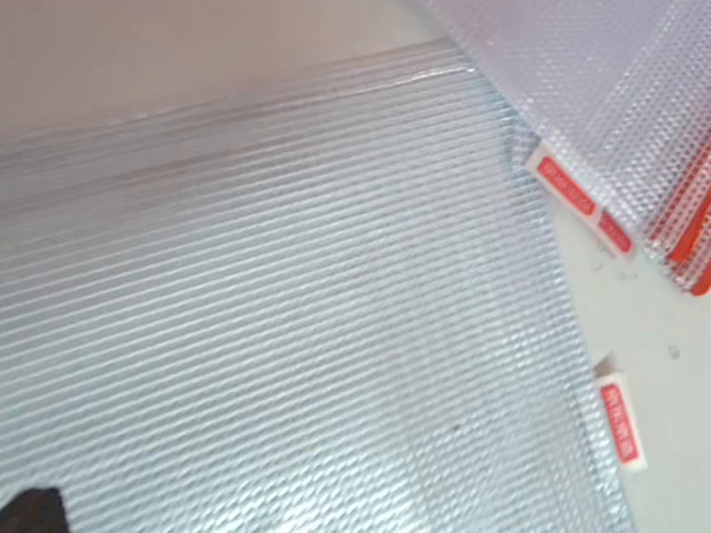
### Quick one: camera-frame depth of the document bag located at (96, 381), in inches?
It's about 7.9 inches away.

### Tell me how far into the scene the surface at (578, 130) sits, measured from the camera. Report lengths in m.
Approximately 0.249 metres.

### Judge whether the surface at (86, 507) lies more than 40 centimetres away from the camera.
no

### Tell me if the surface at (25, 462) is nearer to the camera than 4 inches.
no

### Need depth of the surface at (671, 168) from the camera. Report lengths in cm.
The camera is 26.1 centimetres from the surface at (671, 168).

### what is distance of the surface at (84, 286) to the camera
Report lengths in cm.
Looks like 20.0 centimetres.

